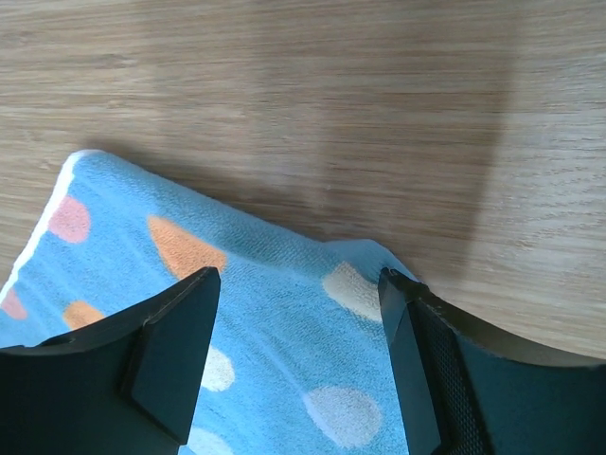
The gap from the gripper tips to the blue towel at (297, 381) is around 0.083 meters.
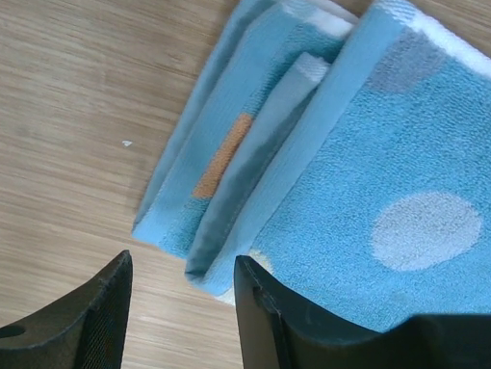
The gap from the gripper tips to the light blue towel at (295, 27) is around 0.093 meters.
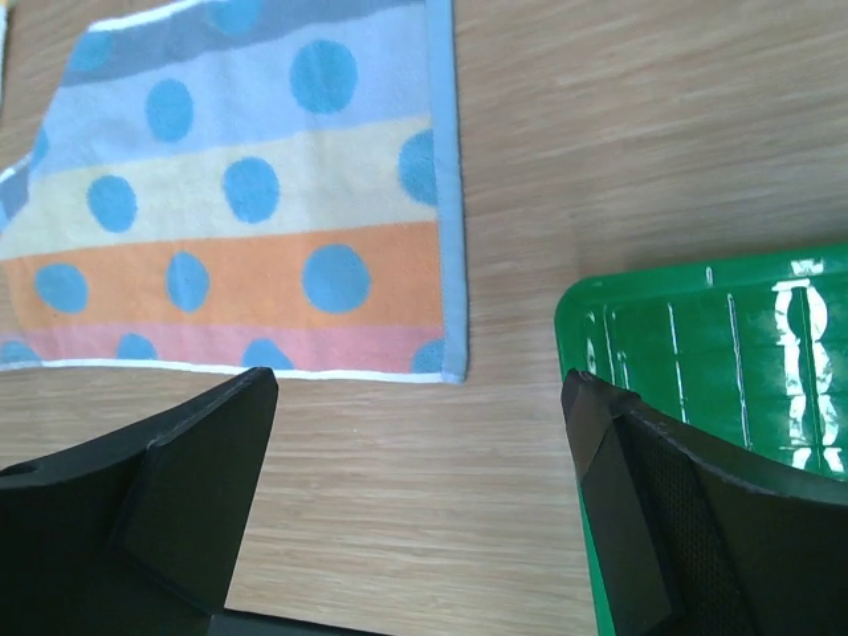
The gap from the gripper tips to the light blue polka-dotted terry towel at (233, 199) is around 0.264 meters.
